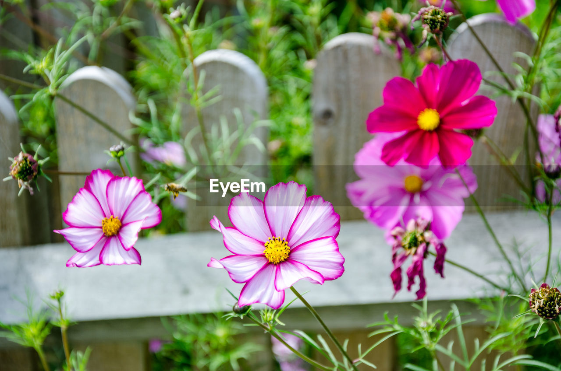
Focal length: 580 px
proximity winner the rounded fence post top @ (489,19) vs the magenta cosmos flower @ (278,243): the magenta cosmos flower
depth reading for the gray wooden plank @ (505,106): 608 millimeters
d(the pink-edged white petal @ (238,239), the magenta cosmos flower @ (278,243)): 22 millimeters
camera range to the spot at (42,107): 744 millimeters
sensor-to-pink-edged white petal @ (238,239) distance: 309 millimeters
